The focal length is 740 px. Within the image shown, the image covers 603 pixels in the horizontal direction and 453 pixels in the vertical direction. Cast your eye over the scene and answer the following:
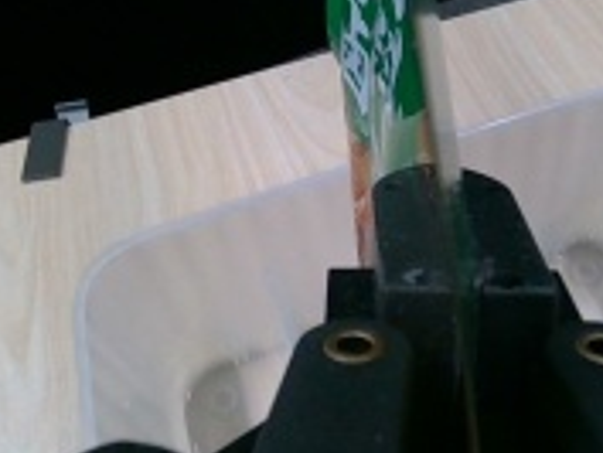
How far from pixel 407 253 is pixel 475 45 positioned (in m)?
0.387

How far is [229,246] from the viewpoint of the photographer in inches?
11.26

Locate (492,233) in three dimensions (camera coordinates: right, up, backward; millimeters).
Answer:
(23, -1, -86)

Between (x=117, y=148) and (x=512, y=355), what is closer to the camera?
(x=512, y=355)

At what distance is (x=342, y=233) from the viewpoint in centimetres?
29.8

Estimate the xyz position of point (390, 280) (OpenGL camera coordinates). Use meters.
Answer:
(0.010, -0.006, -0.079)

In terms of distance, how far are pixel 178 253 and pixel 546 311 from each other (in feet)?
0.717

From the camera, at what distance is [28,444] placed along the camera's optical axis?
1.089ft

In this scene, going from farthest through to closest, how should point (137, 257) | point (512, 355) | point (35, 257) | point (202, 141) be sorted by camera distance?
point (202, 141) > point (35, 257) > point (137, 257) > point (512, 355)

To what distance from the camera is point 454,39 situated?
447 millimetres

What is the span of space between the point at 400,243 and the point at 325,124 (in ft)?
1.105

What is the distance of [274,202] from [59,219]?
17.2 cm

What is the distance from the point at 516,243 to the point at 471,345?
0.014 metres

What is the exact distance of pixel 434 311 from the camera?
0.253 ft

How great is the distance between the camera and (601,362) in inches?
2.64

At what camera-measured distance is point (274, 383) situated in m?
0.328

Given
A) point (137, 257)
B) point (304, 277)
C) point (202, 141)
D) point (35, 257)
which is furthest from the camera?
point (202, 141)

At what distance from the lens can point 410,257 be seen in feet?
0.273

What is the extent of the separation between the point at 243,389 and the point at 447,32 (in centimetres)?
25.6

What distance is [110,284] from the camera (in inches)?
10.60

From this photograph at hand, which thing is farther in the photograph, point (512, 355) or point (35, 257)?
point (35, 257)

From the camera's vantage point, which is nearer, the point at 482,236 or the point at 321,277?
the point at 482,236

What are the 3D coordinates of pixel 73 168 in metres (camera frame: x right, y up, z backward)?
(-0.126, 0.033, -0.422)
